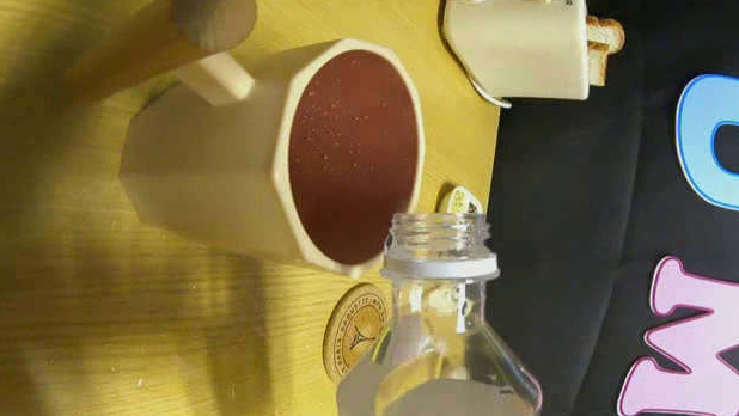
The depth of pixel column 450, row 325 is four inches.
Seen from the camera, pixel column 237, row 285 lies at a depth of eight inches.
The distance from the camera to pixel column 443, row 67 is seventeen inches.
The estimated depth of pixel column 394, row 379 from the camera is four inches.
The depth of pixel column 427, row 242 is four inches.
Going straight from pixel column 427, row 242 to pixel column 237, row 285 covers six inches.
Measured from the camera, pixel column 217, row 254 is eight inches away.
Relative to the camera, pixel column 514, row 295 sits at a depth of twenty-five inches.
